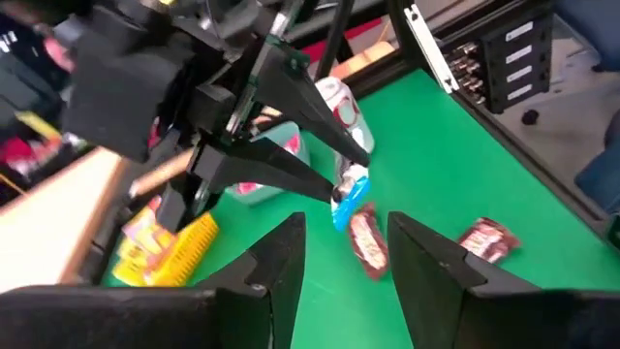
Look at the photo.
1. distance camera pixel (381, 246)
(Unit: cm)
Maybe 34.4 cm.
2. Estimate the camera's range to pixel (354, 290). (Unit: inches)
13.8 in.
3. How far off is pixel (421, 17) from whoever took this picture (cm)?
About 49.4 cm from the camera.
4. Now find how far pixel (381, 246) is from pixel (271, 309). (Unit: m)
That's roughly 0.308 m.
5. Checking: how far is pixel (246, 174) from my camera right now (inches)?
That's 7.4 in.
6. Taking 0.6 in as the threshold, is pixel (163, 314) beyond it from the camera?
Yes.
